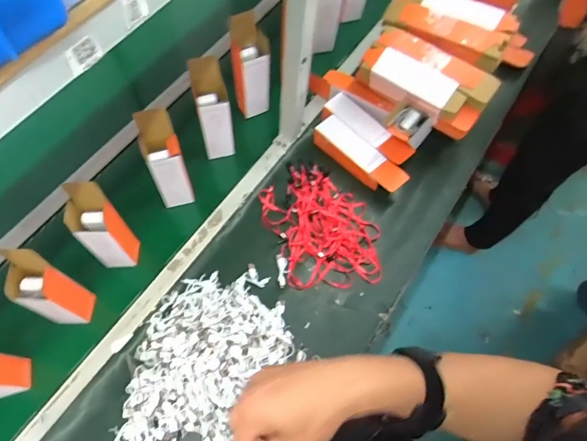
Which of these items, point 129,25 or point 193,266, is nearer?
point 129,25

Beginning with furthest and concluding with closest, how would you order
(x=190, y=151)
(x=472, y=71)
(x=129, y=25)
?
(x=190, y=151), (x=472, y=71), (x=129, y=25)

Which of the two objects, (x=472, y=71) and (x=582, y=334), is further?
(x=582, y=334)

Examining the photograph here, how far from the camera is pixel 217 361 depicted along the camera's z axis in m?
0.672

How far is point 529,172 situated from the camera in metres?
1.400

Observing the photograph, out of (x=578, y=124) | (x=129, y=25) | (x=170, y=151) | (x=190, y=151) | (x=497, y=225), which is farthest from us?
(x=497, y=225)

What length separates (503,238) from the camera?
5.610ft

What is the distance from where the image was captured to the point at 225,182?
1.019 metres

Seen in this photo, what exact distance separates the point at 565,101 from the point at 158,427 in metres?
1.309

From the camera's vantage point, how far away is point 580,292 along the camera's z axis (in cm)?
143.1

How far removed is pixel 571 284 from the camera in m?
1.464

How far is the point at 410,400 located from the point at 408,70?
72.9 centimetres

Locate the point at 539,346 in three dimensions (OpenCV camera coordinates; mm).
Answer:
(983, 508, 1562)

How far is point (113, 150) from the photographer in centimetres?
84.4

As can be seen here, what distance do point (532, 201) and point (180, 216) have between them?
1296mm

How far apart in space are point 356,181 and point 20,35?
757 millimetres

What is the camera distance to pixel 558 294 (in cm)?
148.1

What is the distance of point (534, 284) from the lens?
4.971 ft

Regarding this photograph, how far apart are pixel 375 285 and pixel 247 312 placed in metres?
0.280

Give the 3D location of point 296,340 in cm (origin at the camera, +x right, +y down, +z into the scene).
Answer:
(0.4, 23.9, 73.8)

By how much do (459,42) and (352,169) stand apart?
0.384m

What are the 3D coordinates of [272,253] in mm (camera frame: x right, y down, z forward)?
(-49, 76, 854)

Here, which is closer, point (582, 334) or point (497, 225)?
point (582, 334)
